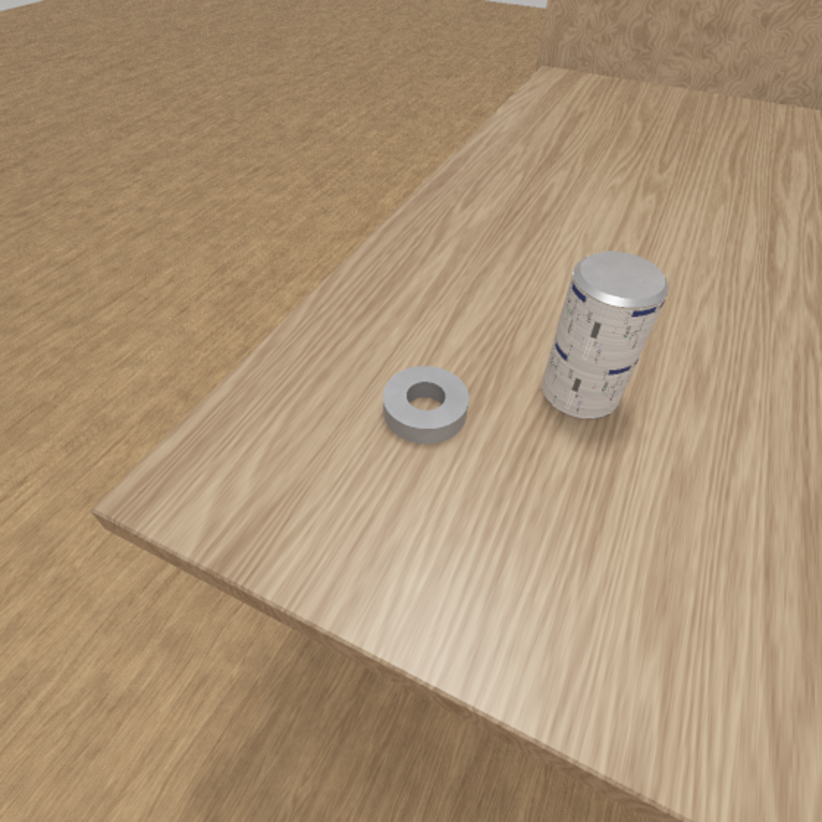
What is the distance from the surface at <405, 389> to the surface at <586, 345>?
~14.4 cm
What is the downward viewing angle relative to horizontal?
~48°
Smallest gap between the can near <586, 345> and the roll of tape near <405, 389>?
~6.8 cm
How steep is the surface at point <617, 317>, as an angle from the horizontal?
~90°
